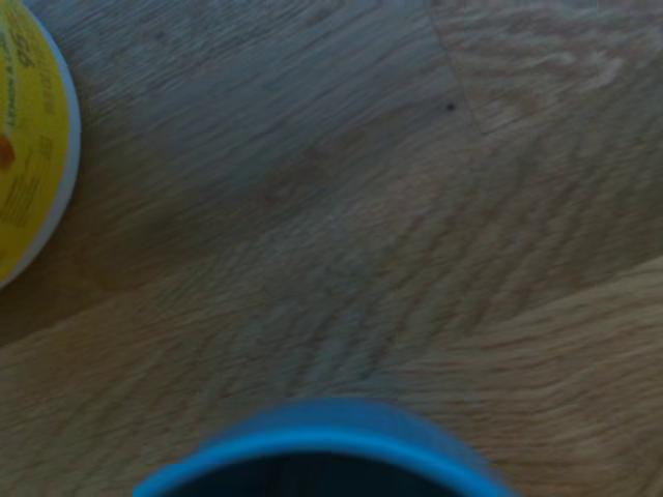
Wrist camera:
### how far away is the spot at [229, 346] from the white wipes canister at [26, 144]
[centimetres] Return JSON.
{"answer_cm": 7.7}

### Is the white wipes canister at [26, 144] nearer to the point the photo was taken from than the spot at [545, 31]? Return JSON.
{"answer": true}

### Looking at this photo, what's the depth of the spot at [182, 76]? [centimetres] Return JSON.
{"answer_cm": 18.6}

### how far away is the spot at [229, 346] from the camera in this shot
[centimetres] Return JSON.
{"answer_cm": 18.5}

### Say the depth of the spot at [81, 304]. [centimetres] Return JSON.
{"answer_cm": 18.8}

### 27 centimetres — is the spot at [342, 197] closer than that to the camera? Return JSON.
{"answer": true}

